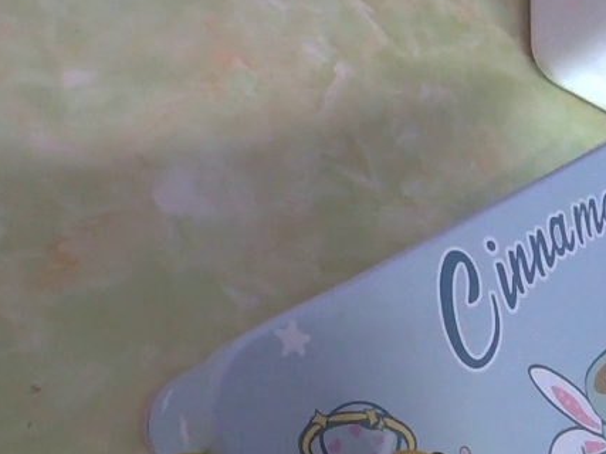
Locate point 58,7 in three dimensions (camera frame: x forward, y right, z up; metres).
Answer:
(0.176, -0.076, 0.068)

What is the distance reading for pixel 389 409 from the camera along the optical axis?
0.311ft

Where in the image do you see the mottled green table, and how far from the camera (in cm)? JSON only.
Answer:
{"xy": [51, 144], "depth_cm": 16.1}

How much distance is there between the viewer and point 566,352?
0.386 feet

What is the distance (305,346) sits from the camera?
93 mm

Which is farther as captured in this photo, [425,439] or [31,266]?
[31,266]

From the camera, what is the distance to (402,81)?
232 millimetres

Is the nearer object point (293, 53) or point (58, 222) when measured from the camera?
point (58, 222)

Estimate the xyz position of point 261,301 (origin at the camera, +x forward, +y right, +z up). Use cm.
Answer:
(17.3, -1.3, -2.3)

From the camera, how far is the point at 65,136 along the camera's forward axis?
163mm

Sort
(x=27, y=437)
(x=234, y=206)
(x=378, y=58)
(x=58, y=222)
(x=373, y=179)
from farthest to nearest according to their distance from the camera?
(x=378, y=58) > (x=373, y=179) > (x=234, y=206) > (x=58, y=222) > (x=27, y=437)

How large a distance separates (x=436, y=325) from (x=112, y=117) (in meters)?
0.12

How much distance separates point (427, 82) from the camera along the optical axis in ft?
0.78

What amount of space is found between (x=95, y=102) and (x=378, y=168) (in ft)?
0.33

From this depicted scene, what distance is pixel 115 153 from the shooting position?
0.17 meters

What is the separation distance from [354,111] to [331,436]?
0.489ft

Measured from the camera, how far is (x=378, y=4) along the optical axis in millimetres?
240

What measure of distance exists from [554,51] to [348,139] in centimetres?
12.1
